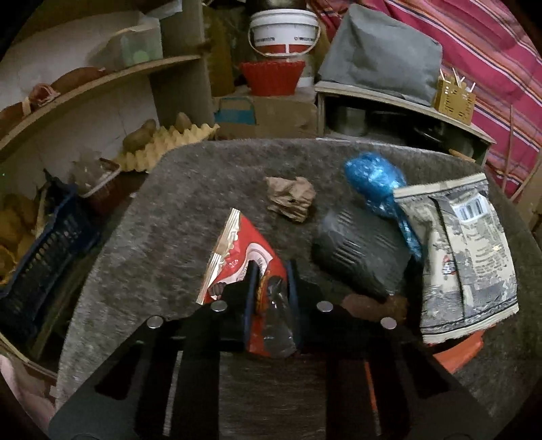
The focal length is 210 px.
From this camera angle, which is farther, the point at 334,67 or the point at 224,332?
the point at 334,67

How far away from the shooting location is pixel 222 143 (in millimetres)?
351

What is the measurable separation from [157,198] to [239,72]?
839 millimetres

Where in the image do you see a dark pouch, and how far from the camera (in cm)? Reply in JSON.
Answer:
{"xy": [359, 250], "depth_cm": 13.8}

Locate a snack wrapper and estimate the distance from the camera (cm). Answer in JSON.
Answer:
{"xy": [242, 257], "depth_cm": 13.2}

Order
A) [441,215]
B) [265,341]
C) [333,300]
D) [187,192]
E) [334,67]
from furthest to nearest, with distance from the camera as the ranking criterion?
1. [334,67]
2. [187,192]
3. [333,300]
4. [441,215]
5. [265,341]

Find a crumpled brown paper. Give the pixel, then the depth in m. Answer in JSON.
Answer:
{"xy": [291, 199], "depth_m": 0.201}

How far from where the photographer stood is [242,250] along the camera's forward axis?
0.441 feet

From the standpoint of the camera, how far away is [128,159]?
0.524m

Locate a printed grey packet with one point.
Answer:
(470,257)

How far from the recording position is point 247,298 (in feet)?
0.284

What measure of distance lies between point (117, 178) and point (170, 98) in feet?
1.362

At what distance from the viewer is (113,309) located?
0.471ft

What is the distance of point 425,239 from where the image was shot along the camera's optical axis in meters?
0.118

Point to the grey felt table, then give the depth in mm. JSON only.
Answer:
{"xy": [162, 216], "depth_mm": 235}

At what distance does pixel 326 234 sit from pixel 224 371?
127 mm

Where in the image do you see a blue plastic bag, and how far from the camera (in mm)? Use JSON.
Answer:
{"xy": [376, 182], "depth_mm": 164}

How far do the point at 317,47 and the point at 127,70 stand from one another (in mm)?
792

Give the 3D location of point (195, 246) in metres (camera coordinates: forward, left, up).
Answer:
(0.202, 0.077, -0.031)

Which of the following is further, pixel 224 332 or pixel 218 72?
pixel 218 72

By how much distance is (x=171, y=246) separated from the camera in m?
0.202

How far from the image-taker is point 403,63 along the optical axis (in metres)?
0.488

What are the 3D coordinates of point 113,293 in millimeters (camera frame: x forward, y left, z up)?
(156, 159, -79)
